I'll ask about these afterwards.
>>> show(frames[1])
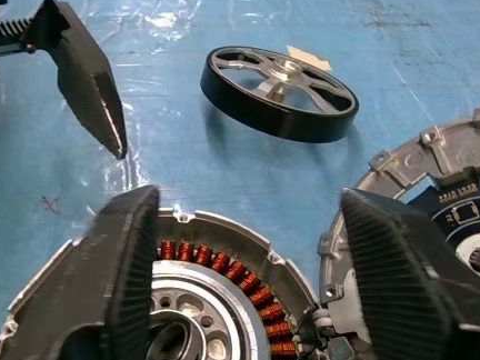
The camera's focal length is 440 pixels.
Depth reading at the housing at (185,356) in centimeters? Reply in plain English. Looking through the camera, the housing at (185,356) is about 12.7 centimeters away.
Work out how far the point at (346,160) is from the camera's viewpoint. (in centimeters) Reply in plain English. The camera sees the point at (346,160) at a depth of 23.4 centimeters.
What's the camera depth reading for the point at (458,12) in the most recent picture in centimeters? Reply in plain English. The depth of the point at (458,12) in the most recent picture is 36.9 centimeters.
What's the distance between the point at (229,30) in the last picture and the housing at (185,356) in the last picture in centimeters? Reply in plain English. Taking depth into account, the point at (229,30) in the last picture and the housing at (185,356) in the last picture are 24.8 centimeters apart.
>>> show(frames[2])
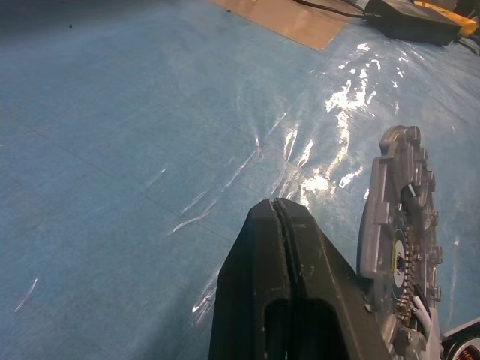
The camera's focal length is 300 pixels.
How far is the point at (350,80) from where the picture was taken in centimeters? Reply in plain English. Measured from the camera, the point at (350,80) is 36.2 centimeters away.
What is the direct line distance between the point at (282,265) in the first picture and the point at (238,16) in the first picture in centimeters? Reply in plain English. The point at (238,16) in the first picture lies at a distance from the point at (282,265) in the first picture of about 24.1 centimeters.
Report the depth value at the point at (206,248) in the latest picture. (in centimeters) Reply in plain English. The distance between the lens and the point at (206,248) in the latest picture is 15.9 centimeters.
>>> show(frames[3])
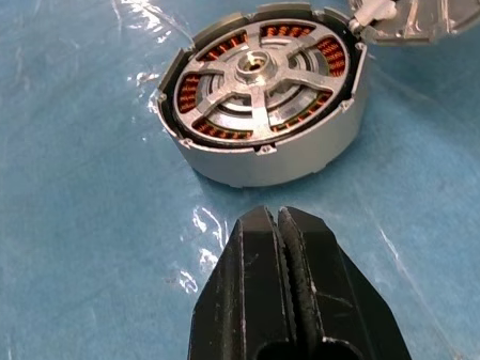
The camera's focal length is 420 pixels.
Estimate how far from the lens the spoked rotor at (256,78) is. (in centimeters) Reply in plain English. From the lens, the spoked rotor at (256,78) is about 18.5 centimeters away.
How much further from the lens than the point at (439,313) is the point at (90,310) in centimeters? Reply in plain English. The camera's distance to the point at (90,310) is greater than its distance to the point at (439,313) by 3.4 centimeters.
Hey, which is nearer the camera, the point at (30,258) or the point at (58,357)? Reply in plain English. Between the point at (30,258) and the point at (58,357), the one that comes first in depth is the point at (58,357).
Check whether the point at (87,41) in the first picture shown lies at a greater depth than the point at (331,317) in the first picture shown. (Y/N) Y
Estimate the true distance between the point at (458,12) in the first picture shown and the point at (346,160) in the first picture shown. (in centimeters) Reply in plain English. The actual distance between the point at (458,12) in the first picture shown and the point at (346,160) in the first picture shown is close to 22.2 centimeters.
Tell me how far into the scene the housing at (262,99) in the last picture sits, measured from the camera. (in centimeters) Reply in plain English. The camera sees the housing at (262,99) in the last picture at a depth of 17.8 centimeters.
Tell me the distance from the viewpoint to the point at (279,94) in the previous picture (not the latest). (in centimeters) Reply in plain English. Relative to the camera, the point at (279,94) in the previous picture (not the latest) sits at a depth of 29.3 centimeters.
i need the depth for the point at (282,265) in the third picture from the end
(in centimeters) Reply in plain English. The distance between the lens and the point at (282,265) in the third picture from the end is 14.9 centimeters.
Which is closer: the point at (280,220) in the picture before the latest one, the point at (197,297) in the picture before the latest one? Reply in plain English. Out of the point at (280,220) in the picture before the latest one and the point at (197,297) in the picture before the latest one, closest to the camera is the point at (280,220) in the picture before the latest one.
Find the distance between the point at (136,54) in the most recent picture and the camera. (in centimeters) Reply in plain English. The point at (136,54) in the most recent picture sits 28.1 centimeters from the camera.
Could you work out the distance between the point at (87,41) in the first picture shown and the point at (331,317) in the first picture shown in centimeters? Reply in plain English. The point at (331,317) in the first picture shown lies at a distance from the point at (87,41) in the first picture shown of about 13.2 centimeters.
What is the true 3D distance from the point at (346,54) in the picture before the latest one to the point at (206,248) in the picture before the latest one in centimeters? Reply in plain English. The direct distance between the point at (346,54) in the picture before the latest one and the point at (206,248) in the picture before the latest one works out to 38.6 centimeters.
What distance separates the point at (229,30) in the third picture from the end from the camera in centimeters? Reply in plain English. The z-distance from the camera to the point at (229,30) in the third picture from the end is 31.7 centimeters.
